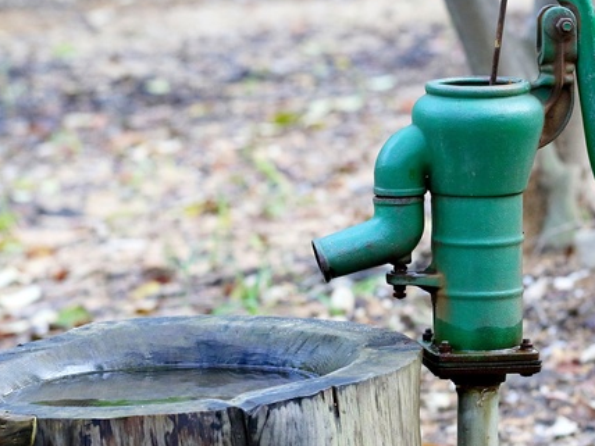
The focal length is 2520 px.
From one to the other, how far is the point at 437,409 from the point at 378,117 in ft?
21.0

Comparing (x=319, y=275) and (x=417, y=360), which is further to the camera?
(x=319, y=275)

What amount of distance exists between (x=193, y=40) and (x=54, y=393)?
606 inches

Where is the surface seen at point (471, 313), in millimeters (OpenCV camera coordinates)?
(279, 145, 4018)

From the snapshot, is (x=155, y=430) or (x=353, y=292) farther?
(x=353, y=292)

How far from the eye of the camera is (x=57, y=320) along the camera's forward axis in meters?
9.06

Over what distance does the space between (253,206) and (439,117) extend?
24.7ft

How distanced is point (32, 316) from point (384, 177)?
17.9 ft

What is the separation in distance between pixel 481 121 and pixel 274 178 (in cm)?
802

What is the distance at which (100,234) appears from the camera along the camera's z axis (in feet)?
36.7

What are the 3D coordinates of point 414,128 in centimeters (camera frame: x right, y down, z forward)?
(19, -15, 400)

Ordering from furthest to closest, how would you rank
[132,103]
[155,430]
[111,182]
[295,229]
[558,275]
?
[132,103], [111,182], [295,229], [558,275], [155,430]

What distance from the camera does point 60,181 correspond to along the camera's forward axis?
12.8 m

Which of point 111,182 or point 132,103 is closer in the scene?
point 111,182

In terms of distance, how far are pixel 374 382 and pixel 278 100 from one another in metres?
11.5

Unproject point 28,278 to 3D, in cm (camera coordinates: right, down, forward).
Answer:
(-109, 23, 1022)

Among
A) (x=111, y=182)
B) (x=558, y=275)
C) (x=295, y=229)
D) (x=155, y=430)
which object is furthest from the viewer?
(x=111, y=182)

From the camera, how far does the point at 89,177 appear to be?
12854mm

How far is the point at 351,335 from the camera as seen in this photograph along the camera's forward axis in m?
4.25

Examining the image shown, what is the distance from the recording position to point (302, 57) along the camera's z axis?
1752 centimetres

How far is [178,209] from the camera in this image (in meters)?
11.5

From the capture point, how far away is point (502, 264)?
399cm

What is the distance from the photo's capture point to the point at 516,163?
12.9 feet
